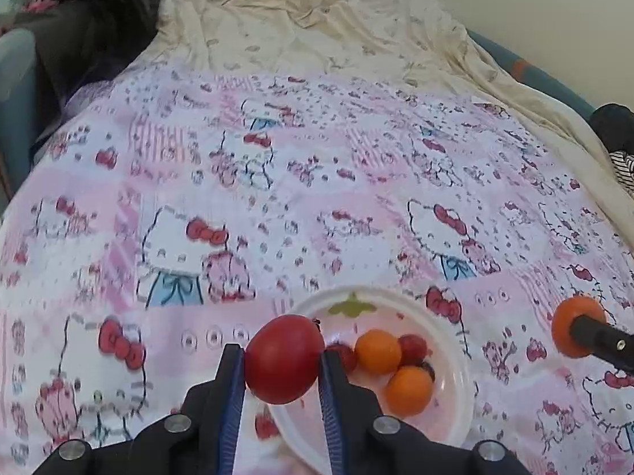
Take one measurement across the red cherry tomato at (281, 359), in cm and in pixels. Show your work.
Real span ~ 3.3 cm
Edge pixels: (271, 403), (293, 314)
Span in the image = sqrt((293 - 271)**2 + (403 - 314)**2) = 92 px
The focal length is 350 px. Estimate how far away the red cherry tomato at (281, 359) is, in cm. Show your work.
Depth = focal length * real span / span in the image = 350 * 3.3 / 92 = 12.6 cm
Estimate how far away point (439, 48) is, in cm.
106.2
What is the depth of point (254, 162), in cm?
46.4
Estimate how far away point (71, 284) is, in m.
0.27
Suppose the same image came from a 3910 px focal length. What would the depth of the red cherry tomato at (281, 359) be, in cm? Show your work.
Depth = focal length * real span / span in the image = 3910 * 3.3 / 92 = 140.2 cm
